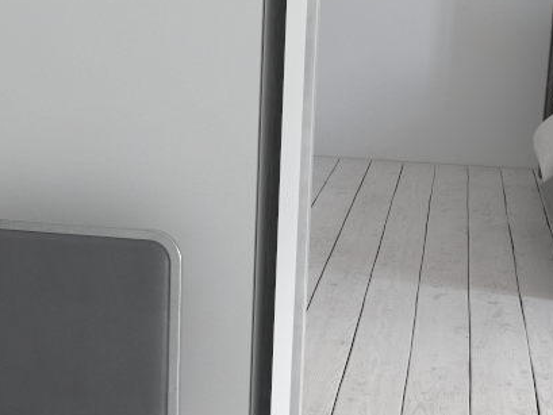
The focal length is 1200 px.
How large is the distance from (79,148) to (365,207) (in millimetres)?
3852

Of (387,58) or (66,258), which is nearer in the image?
(66,258)

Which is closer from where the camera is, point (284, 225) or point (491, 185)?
point (284, 225)

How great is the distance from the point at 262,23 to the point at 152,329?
424mm

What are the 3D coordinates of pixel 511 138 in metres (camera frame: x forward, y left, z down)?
(6.51, -1.26, -0.37)

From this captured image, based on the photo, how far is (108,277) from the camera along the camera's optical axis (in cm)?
153

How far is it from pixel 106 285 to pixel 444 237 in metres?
3.51

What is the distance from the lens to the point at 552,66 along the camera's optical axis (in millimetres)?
5909

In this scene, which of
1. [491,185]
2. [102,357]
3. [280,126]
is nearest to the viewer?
[102,357]

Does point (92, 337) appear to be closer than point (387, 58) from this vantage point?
Yes

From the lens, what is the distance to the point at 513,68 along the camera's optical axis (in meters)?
6.43

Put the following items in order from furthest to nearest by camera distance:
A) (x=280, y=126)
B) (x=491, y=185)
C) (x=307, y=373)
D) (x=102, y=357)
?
(x=491, y=185)
(x=307, y=373)
(x=280, y=126)
(x=102, y=357)

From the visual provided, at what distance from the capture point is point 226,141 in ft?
5.27

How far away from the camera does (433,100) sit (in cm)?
653

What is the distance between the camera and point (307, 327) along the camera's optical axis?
3.70 metres

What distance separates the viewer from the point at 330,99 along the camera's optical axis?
661 cm

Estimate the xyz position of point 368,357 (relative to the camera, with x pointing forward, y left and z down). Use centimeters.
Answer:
(346, -26, 43)

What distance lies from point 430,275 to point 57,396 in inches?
116

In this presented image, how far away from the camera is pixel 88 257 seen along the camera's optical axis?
60.5 inches

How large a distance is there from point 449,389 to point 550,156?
1.76 meters

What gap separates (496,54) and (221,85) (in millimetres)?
5030

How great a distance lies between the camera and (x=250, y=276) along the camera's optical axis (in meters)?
1.64

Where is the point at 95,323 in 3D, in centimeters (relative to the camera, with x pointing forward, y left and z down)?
(153, 23, 15)
